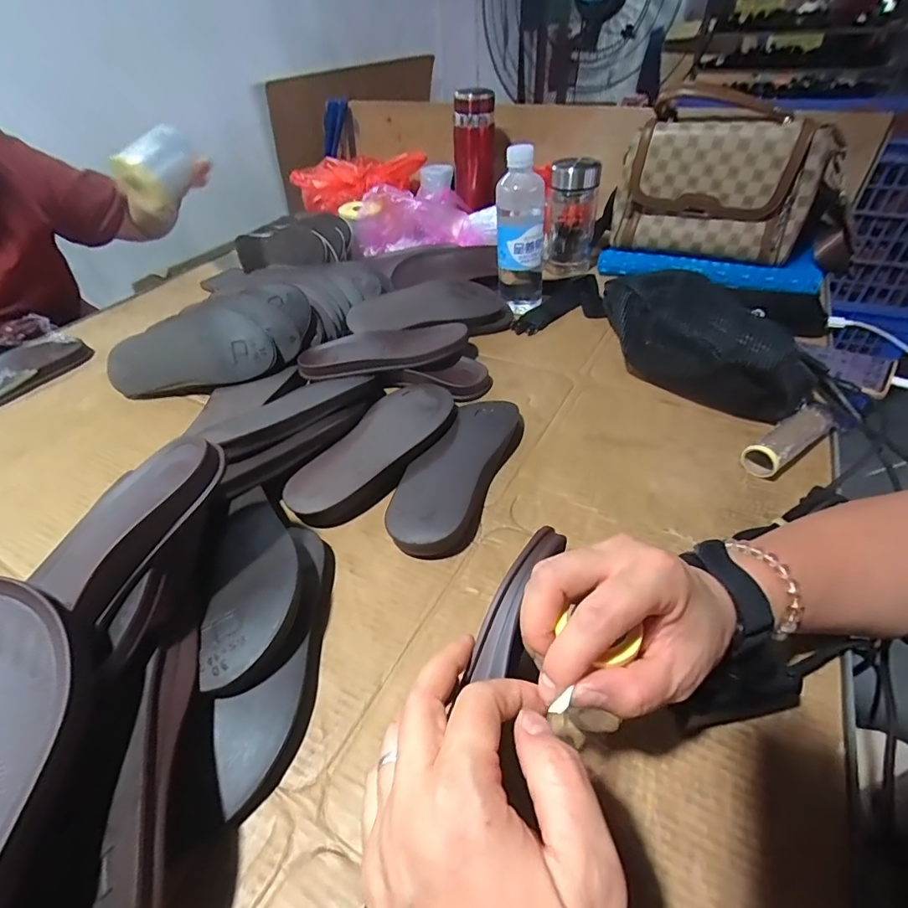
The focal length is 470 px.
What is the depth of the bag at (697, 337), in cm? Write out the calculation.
Edge pixels: (603, 297), (813, 388)
True size ≈ 25.4 cm
Size in pixels = √((813 - 603)² + (388 - 297)²) = 229 px
Distance = focal length · true size / size in pixels = 470 · 25.4 / 229 = 52.1 cm
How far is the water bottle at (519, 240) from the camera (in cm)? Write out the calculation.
Edge pixels: (519, 143), (519, 317)
True size ≈ 23.6 cm
Size in pixels = 317 - 143 = 174 px
Distance = focal length · true size / size in pixels = 470 · 23.6 / 174 = 63.7 cm
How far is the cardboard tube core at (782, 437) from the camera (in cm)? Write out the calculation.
Edge pixels: (746, 472), (829, 411)
True size ≈ 9.7 cm
Size in pixels = √((829 - 746)² + (472 - 411)²) = 103 px
Distance = focal length · true size / size in pixels = 470 · 9.7 / 103 = 44.3 cm
